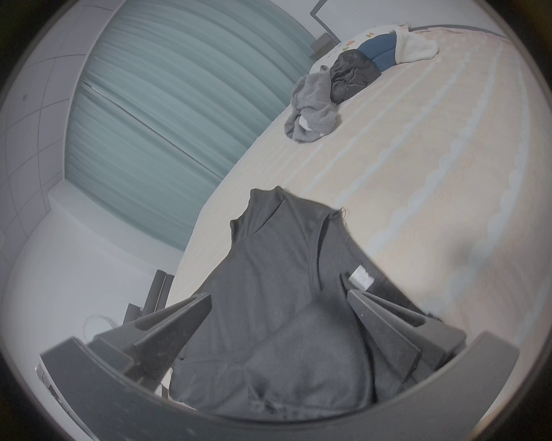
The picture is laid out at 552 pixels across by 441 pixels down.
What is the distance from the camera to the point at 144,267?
175.6cm

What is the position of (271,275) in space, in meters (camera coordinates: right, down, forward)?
(-0.006, 0.080, 0.209)

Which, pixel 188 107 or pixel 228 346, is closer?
pixel 228 346

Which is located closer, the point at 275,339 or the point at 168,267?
the point at 275,339

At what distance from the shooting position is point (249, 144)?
4.574 feet

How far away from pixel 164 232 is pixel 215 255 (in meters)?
2.309

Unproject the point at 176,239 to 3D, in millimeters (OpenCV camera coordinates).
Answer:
(-1675, 309, 2212)

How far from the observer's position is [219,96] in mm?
1052

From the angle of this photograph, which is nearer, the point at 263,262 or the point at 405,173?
the point at 405,173

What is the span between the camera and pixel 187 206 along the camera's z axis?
1801 millimetres

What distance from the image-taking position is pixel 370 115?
0.711 feet

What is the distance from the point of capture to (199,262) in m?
0.532

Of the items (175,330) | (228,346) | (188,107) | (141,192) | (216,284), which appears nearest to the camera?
(175,330)

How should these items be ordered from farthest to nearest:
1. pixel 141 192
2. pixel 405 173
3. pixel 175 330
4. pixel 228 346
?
pixel 141 192, pixel 228 346, pixel 405 173, pixel 175 330

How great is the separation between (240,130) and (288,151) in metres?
1.170

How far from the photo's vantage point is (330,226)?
176 mm

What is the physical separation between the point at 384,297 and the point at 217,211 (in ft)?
2.456

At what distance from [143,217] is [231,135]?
1840 mm

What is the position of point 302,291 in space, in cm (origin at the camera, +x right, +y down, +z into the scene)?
(3.1, 8.1, 15.8)

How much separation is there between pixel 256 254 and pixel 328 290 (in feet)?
0.517

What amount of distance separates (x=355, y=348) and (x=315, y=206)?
172 millimetres

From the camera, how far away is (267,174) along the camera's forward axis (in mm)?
442

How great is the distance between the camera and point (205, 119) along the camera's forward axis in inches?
45.90
